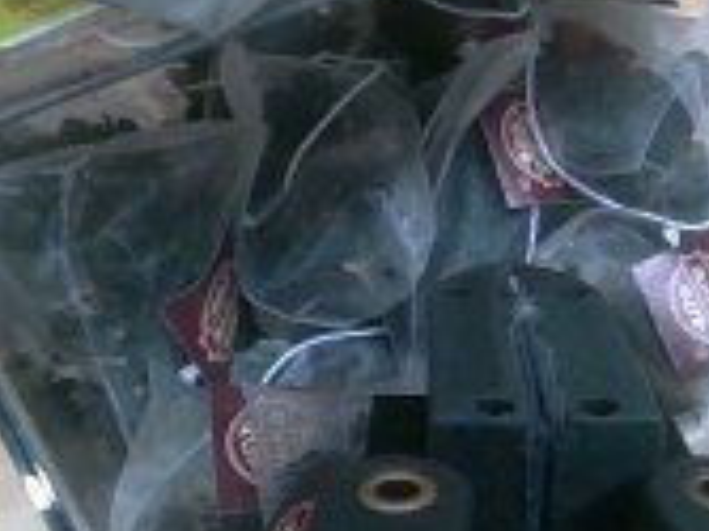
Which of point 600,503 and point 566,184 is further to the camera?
point 566,184

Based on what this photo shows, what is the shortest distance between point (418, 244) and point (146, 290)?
0.133 feet

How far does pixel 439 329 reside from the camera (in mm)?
98

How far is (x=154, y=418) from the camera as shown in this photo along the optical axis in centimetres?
13.4

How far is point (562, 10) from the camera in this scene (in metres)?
0.152

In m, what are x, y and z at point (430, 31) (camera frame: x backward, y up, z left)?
(-0.157, 0.039, -0.013)

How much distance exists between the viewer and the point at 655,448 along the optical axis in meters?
0.079

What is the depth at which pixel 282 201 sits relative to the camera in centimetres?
14.3

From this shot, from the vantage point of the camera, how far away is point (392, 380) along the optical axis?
0.473 feet

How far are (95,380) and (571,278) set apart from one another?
71mm

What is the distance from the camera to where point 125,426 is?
13.5 cm

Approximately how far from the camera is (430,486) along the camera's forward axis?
74 mm

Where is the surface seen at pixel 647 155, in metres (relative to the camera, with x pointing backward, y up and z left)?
(-0.146, 0.018, -0.047)

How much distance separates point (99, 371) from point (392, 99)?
0.061 metres

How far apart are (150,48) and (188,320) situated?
0.171ft

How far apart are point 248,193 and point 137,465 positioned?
43 millimetres

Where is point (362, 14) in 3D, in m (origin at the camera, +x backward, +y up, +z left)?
(-0.159, 0.042, -0.002)

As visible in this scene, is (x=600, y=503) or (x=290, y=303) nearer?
(x=600, y=503)

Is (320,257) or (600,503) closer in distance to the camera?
(600,503)

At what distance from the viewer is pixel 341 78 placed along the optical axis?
0.491 feet

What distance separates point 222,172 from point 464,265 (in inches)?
1.55
